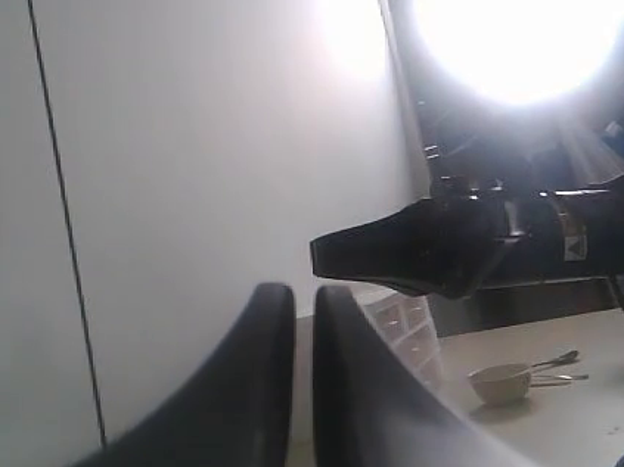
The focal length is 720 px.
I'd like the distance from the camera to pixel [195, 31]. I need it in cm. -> The camera is 125.4 cm from pixel [195, 31].
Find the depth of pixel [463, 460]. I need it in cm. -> 6.9 cm or so.
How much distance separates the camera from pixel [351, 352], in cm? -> Its depth is about 9.5 cm.
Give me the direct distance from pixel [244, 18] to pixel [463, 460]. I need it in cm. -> ~140.8 cm
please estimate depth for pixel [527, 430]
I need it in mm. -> Approximately 1189 mm.
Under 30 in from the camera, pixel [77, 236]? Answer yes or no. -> No
